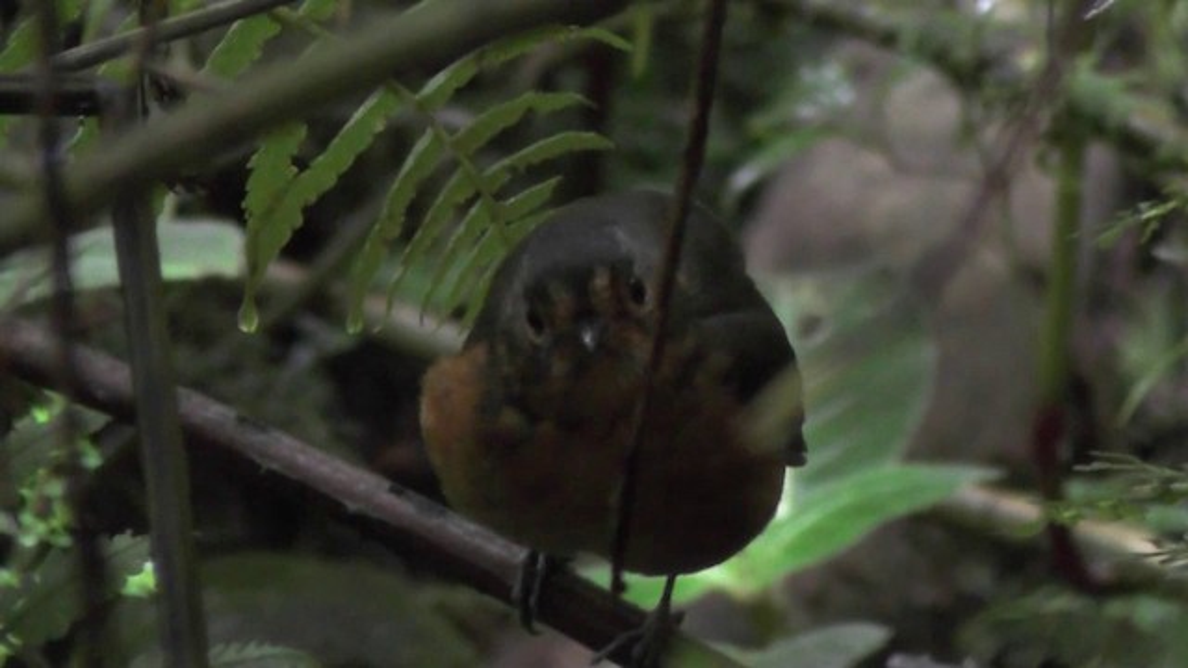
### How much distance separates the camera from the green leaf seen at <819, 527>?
53.0 cm

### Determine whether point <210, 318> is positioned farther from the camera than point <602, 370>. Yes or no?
yes

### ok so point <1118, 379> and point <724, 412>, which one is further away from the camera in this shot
point <1118, 379>

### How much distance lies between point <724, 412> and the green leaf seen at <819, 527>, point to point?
8.6 cm

